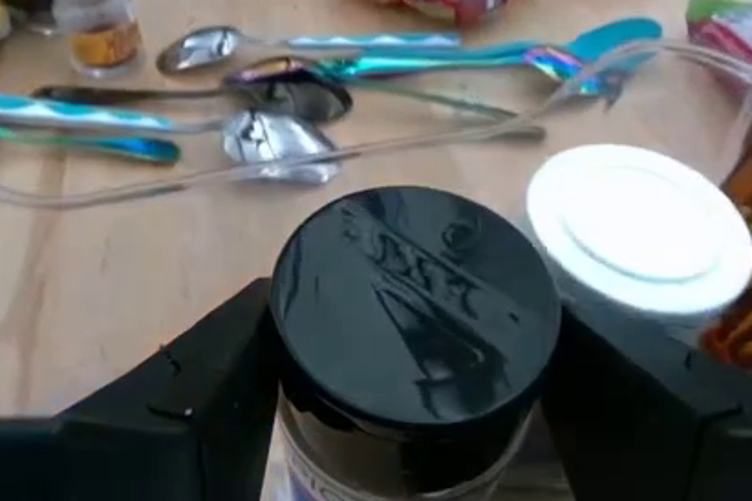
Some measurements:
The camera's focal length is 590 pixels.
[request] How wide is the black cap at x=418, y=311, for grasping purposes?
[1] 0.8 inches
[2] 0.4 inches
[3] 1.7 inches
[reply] 3
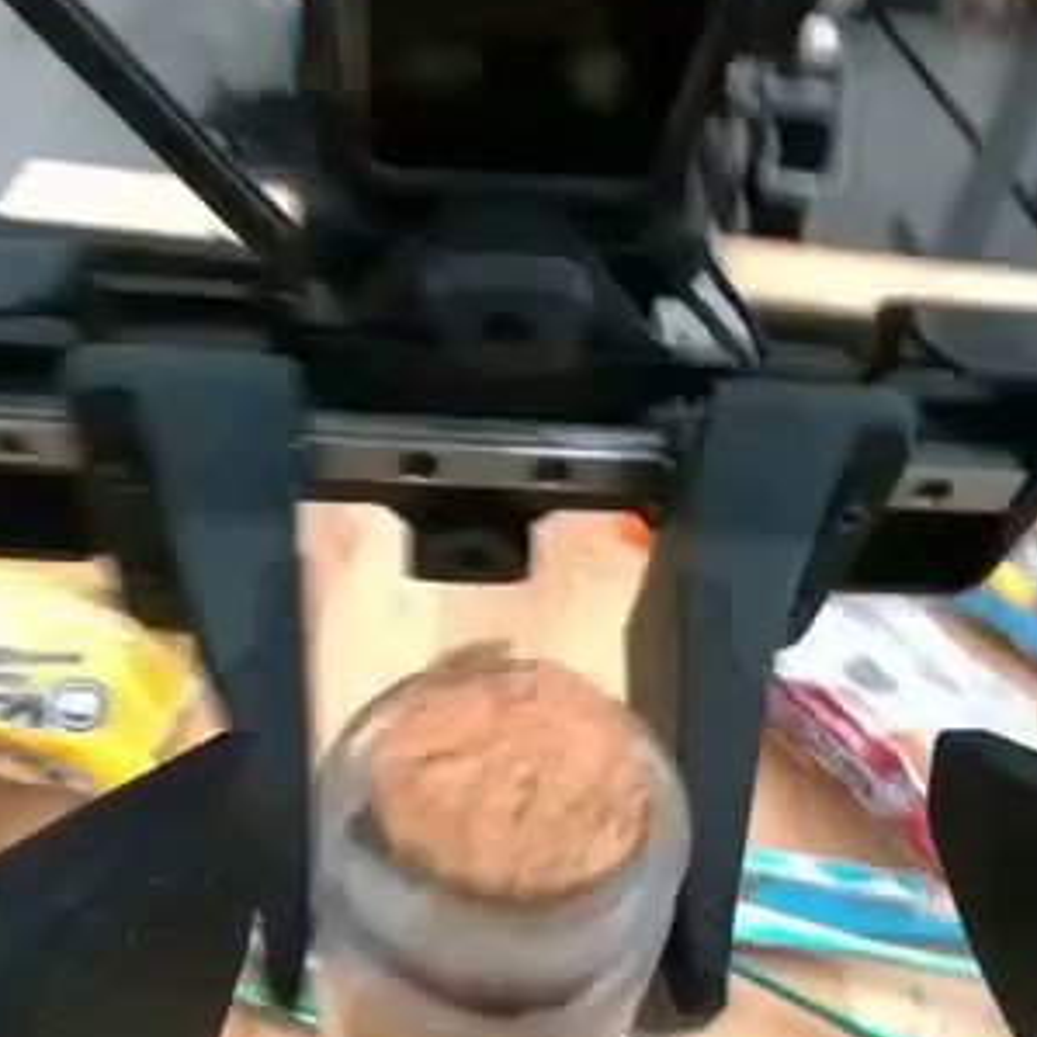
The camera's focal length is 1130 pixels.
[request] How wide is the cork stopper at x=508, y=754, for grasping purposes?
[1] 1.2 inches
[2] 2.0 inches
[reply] 1
